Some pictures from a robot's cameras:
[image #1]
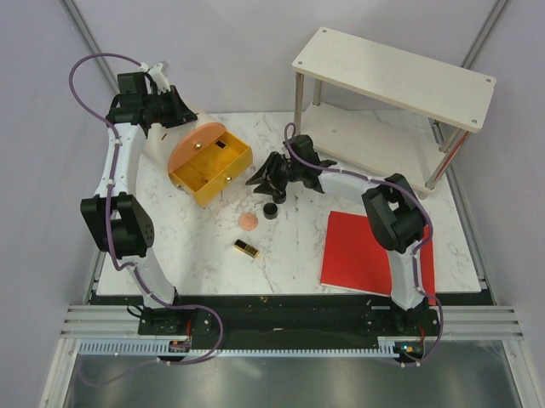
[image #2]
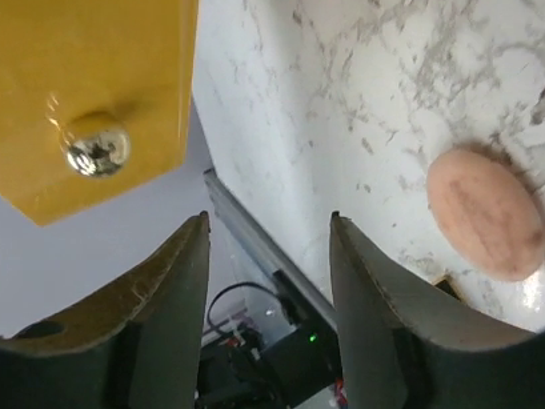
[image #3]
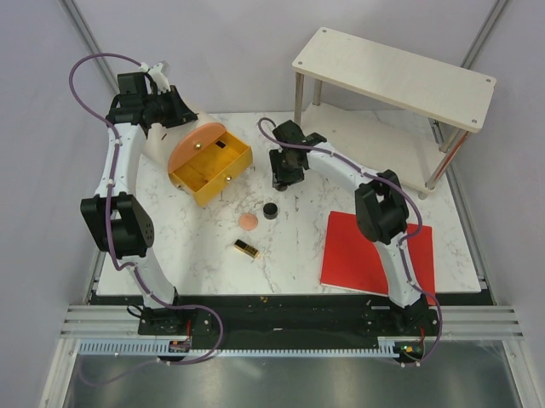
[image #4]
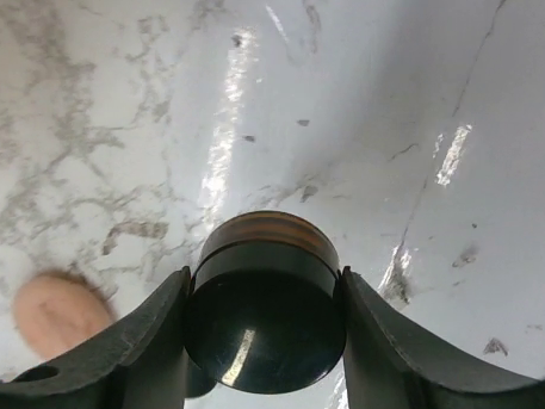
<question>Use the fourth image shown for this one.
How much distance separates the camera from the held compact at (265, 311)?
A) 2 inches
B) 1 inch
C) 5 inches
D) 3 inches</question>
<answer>C</answer>
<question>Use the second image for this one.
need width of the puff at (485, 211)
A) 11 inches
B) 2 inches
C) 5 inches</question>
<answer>B</answer>
